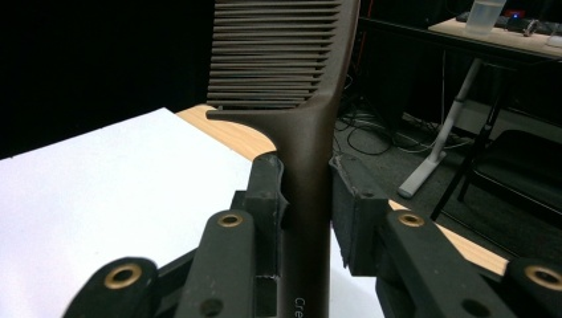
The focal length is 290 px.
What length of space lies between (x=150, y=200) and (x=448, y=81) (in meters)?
1.592

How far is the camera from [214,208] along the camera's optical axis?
0.363m

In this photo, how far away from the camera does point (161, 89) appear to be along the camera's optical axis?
3.285 feet

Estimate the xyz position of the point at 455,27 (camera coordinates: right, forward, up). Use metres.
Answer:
(0.595, 0.972, 0.447)

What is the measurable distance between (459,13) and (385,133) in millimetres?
747

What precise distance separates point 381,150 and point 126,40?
1352 mm

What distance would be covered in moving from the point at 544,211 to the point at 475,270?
3.189 ft

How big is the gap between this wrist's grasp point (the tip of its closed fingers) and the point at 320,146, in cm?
2.0

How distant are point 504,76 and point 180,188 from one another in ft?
4.522

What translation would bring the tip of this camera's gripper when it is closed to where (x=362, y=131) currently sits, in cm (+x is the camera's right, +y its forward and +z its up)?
(50.7, 170.2, 17.5)

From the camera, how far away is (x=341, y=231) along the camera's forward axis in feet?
0.284

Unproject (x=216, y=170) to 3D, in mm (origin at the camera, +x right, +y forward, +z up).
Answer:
(-94, 425, -17)

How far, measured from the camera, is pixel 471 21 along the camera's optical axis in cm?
91.0

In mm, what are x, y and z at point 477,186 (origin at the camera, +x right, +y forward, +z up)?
(609, 884, -86)

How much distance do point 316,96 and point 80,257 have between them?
320 millimetres

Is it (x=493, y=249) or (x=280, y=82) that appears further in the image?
(x=493, y=249)

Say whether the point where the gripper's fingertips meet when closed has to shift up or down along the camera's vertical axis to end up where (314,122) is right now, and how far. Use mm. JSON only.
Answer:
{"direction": "up", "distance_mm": 19}

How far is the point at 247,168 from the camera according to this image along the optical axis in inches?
16.97

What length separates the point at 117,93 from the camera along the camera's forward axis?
0.886 metres

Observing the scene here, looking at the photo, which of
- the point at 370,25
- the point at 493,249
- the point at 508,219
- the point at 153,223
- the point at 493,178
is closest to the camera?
the point at 153,223

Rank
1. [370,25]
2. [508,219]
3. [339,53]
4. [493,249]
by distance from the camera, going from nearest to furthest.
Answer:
[339,53]
[370,25]
[493,249]
[508,219]

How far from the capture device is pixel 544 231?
3.957 feet

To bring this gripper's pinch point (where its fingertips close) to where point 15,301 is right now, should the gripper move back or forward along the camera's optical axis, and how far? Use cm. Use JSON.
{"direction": "forward", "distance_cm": 14.5}

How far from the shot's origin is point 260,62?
10.2cm

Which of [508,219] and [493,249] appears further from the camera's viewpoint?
[508,219]

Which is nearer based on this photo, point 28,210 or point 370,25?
point 28,210

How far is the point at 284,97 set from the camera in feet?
0.333
